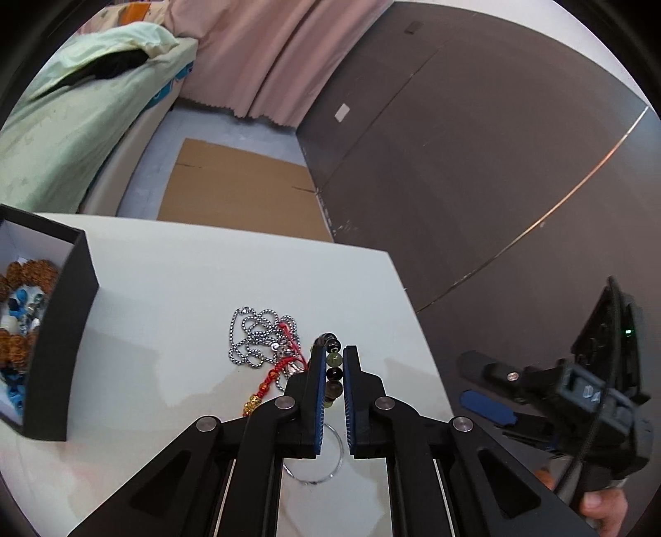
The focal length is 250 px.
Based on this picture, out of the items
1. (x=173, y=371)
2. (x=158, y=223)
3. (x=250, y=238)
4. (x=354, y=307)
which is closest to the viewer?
(x=173, y=371)

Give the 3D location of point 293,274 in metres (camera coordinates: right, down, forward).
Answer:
(-0.036, -0.012, 0.234)

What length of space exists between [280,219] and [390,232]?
42.0 centimetres

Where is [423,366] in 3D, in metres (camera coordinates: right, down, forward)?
(0.099, 0.086, 0.256)

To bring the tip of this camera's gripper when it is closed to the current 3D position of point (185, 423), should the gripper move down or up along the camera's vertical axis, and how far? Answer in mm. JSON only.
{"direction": "down", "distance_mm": 48}

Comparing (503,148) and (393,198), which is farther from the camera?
(393,198)

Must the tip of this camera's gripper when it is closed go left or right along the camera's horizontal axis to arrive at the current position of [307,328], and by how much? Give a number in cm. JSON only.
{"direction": "left", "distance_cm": 2.1}

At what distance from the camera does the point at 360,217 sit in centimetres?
91.1

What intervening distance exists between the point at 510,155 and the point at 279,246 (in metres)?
0.614

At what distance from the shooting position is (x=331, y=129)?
3.635 ft

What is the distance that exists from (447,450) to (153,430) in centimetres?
15.3

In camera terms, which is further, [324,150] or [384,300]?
[324,150]

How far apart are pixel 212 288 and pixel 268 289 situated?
0.049 meters

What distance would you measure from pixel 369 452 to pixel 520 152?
696 millimetres

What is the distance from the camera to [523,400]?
0.338 feet

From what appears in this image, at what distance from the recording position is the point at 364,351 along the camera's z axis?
227 millimetres

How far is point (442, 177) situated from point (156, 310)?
728mm

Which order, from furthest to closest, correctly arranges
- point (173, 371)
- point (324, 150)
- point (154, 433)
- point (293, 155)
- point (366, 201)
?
point (293, 155) > point (324, 150) > point (366, 201) > point (173, 371) > point (154, 433)

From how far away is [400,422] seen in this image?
6.3cm

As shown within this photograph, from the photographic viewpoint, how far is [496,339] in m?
0.495

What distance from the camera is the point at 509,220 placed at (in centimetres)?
47.7

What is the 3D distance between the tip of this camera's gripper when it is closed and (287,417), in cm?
6.3

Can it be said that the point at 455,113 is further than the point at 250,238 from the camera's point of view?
Yes

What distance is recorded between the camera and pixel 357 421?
0.070m

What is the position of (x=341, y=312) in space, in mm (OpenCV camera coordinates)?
(9, 24, 239)

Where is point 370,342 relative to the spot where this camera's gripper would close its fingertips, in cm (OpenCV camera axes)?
(3.7, 1.8, 10.8)

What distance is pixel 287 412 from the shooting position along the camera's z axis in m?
0.070
